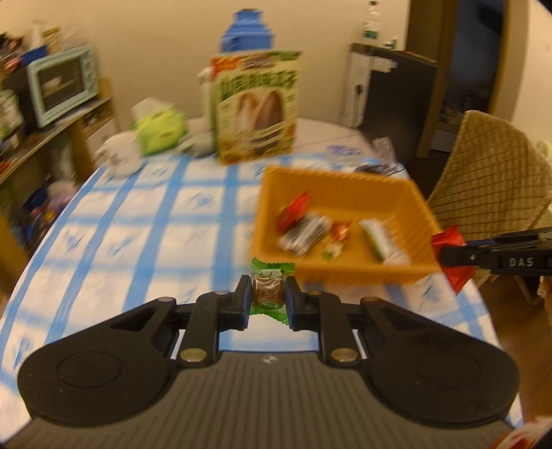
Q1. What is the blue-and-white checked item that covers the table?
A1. A tablecloth

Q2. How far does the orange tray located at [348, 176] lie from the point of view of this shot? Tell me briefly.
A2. 42.6 cm.

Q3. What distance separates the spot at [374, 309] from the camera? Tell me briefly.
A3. Around 8.4 cm.

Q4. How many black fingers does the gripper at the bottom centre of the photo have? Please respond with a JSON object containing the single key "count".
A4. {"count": 2}

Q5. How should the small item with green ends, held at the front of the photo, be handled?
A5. It should be gripped gently so that its contents are not crushed.

